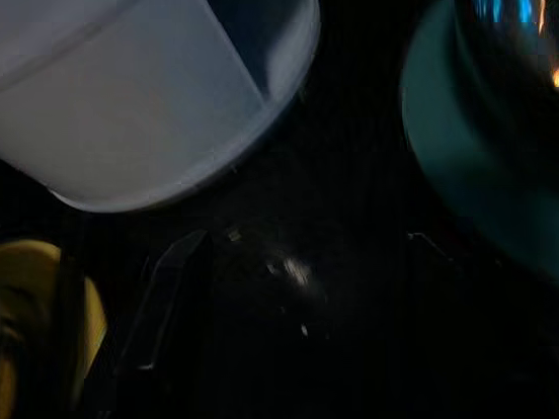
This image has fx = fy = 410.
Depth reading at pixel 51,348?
20.1 centimeters.
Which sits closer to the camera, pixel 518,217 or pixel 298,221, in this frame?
Pixel 518,217.
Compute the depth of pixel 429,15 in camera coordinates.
20.6 centimeters.
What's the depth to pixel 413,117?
18.6 centimeters.
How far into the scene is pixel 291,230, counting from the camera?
20.2 centimeters.
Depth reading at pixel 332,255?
18.8 centimeters.
